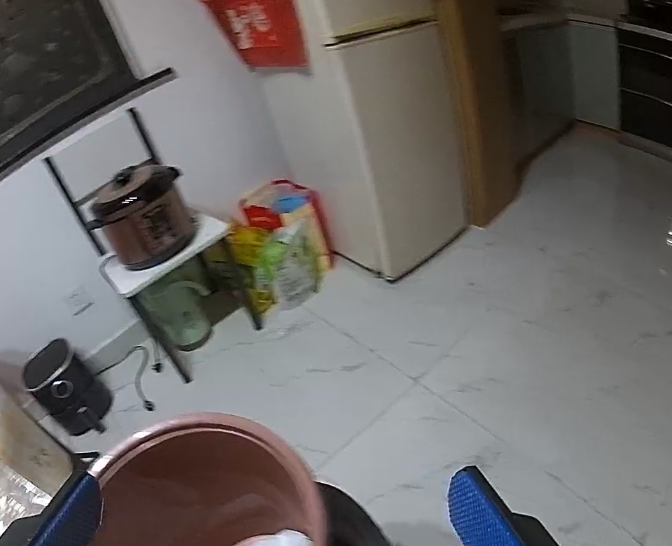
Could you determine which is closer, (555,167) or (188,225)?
(188,225)

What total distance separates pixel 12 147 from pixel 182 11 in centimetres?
76.6

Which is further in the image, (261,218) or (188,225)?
(261,218)

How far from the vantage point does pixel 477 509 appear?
0.293 ft

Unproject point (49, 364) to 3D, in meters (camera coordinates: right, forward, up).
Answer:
(-0.984, 1.225, -0.285)

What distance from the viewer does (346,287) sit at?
5.265 ft

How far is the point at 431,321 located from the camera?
1381 mm

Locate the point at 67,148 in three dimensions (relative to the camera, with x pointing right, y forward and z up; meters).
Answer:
(-0.868, 1.206, 0.459)

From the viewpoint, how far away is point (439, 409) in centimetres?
111.0

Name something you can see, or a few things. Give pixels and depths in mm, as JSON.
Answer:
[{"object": "black air fryer", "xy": [66, 387], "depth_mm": 1199}]

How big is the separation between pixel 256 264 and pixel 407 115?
72.0 centimetres

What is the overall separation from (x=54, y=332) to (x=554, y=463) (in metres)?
1.70

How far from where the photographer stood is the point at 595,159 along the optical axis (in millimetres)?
2075

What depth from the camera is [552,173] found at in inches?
78.76

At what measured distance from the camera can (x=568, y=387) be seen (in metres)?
1.07

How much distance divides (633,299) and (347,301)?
3.478 ft

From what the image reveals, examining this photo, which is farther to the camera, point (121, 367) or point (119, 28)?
point (121, 367)

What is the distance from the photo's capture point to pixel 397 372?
1.24 meters
